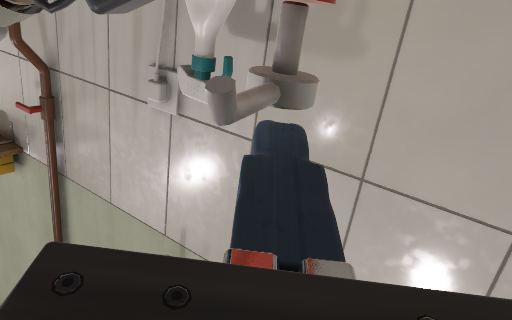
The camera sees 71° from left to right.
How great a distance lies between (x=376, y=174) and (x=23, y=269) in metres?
1.430

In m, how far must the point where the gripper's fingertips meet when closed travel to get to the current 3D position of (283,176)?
0.042

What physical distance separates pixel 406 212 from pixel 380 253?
0.082 m

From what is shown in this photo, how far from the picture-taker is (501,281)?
1.532 feet

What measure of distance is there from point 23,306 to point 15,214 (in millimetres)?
1504

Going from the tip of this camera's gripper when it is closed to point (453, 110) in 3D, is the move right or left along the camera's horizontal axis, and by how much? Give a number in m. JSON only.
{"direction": "right", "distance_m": 0.238}

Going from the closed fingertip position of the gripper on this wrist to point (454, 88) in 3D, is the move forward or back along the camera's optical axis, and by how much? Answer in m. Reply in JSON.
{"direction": "forward", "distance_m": 0.290}

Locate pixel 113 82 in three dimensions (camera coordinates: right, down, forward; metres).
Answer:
(-0.319, -0.173, 0.805)

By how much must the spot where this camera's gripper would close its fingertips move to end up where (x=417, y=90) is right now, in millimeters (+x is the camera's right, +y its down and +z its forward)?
(201, -86, 313)

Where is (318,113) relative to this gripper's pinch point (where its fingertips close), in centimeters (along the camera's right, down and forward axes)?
(8.7, -6.7, 39.7)

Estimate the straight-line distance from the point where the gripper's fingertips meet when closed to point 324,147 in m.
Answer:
0.418

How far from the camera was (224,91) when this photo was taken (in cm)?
8.8

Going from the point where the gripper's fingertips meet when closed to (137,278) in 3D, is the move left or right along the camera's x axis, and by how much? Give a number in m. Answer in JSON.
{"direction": "left", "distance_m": 0.029}

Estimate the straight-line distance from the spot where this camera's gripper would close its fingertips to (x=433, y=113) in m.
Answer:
0.384

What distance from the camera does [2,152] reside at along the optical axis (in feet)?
3.548

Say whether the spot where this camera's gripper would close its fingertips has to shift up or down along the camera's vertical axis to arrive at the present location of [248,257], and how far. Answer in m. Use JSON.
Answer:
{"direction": "down", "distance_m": 0.025}

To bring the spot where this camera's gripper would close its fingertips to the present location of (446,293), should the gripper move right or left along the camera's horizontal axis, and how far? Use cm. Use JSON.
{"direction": "right", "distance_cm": 2.8}

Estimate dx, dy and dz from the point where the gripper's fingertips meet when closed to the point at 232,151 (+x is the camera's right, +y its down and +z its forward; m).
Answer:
(-0.052, -0.012, 0.511)

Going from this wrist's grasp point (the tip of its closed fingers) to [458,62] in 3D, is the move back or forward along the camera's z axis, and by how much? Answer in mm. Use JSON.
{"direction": "forward", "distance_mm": 281}

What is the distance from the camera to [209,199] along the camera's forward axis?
0.728m
